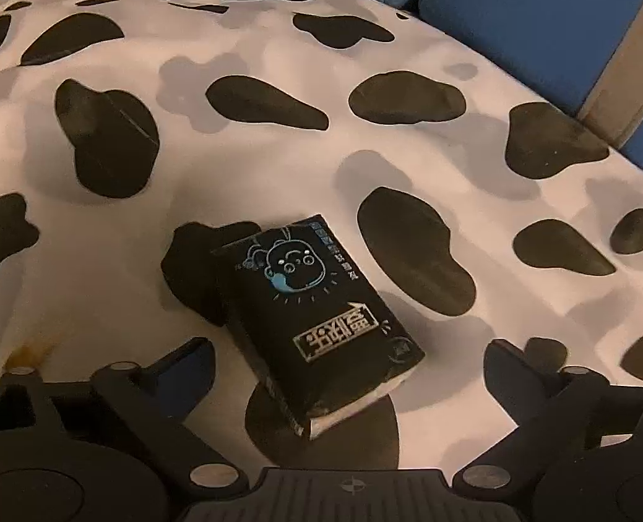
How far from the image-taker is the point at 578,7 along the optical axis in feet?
0.84

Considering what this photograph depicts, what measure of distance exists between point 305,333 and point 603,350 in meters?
0.15

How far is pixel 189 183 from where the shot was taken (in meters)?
0.21

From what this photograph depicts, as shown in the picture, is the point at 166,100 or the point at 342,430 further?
the point at 166,100

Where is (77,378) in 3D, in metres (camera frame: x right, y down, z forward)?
(-0.087, 0.042, 0.144)

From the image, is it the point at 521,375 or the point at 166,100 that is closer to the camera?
the point at 521,375

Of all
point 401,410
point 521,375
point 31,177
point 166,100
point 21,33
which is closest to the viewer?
point 521,375

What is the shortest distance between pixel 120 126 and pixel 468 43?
0.892ft

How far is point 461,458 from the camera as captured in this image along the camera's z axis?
15.7cm

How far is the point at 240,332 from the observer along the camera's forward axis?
0.522 feet

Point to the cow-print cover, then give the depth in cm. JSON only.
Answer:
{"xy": [49, 149], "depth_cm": 20.0}

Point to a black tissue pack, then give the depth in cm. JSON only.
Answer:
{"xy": [319, 320], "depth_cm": 15.3}

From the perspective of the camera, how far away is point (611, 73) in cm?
26.3

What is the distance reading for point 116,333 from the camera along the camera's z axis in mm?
159

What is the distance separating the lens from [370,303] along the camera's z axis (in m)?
0.16

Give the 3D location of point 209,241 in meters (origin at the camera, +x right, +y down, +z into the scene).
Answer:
(-0.048, -0.008, 0.194)

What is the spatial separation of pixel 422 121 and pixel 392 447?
0.638 feet

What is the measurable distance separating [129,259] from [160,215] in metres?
0.03

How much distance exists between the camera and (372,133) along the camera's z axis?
253 mm
